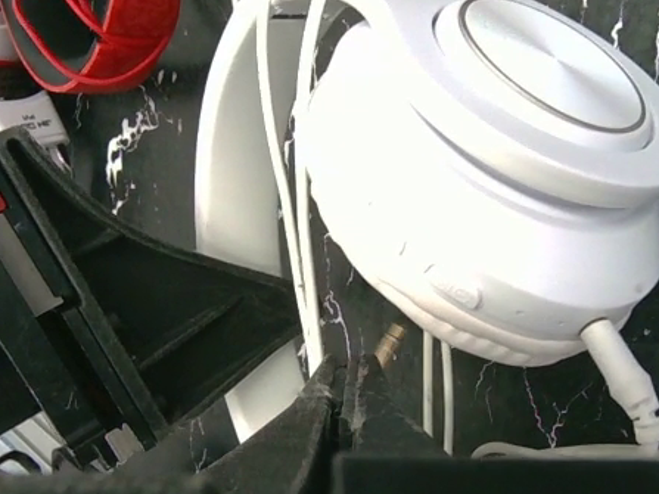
1. The gripper needs to line up with the red headphones; what side-to-side move does that take? A rough figure will do. Say it as you would aloud.
Fourteen centimetres left.
2. Still short of the red headphones after the jaws advance 10 centimetres straight ahead?
Yes.
